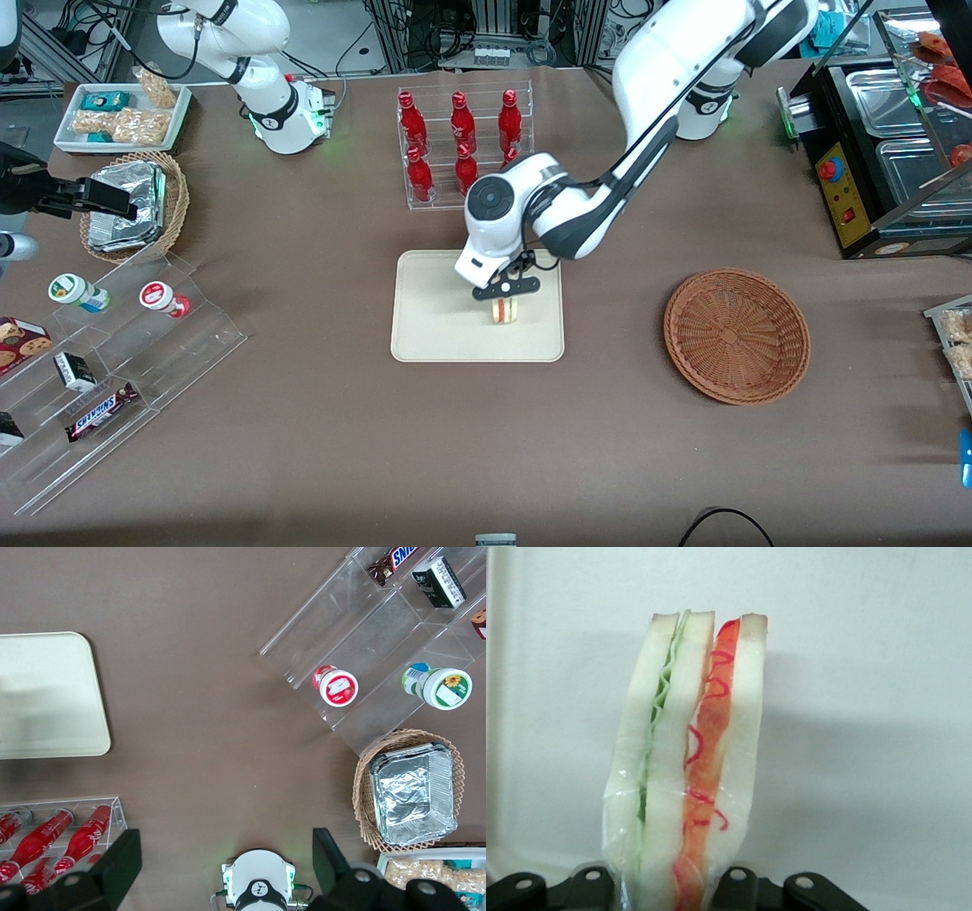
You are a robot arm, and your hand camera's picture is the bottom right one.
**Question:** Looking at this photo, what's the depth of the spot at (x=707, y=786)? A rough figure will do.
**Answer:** Approximately 120 millimeters

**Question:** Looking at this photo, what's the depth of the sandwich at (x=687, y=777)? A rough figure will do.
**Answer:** Approximately 121 millimeters

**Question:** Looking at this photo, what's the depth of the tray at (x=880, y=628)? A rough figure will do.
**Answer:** Approximately 220 millimeters

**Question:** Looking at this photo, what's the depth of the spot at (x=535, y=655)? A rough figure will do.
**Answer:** Approximately 223 millimeters

